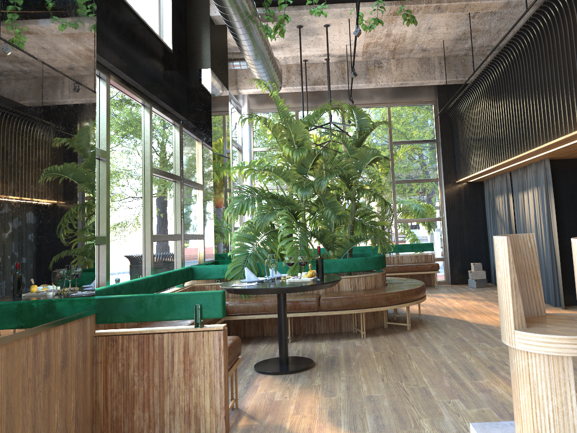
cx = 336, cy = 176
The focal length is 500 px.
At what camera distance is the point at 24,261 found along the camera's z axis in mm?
2396

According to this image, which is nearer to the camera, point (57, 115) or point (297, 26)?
point (57, 115)

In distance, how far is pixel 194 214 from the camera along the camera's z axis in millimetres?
6079

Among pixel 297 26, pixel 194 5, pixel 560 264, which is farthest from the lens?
pixel 297 26

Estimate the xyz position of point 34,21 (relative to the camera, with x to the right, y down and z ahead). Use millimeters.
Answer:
(-1551, -798, 2571)

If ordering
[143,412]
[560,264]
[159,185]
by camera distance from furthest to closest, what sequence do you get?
[560,264] → [159,185] → [143,412]

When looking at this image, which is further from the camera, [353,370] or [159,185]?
[159,185]

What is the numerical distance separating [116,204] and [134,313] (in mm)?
1647

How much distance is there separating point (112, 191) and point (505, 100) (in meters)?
5.29

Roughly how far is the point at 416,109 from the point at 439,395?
25.3 ft

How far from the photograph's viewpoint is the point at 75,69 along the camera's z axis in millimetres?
2957

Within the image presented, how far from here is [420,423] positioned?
118 inches

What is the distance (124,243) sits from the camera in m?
4.55

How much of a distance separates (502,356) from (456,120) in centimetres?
632

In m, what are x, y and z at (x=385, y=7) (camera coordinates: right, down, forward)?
(0.62, -2.15, 6.38)

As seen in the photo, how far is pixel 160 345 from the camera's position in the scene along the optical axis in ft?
9.87

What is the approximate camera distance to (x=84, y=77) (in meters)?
3.06

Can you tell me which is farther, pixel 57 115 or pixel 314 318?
pixel 314 318

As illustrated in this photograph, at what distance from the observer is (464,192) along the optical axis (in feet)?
33.2

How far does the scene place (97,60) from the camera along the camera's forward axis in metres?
4.00

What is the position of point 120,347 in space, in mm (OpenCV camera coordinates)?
(-1297, 1025, 3008)

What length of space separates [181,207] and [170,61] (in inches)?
67.9

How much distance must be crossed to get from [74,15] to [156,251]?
2.97 meters
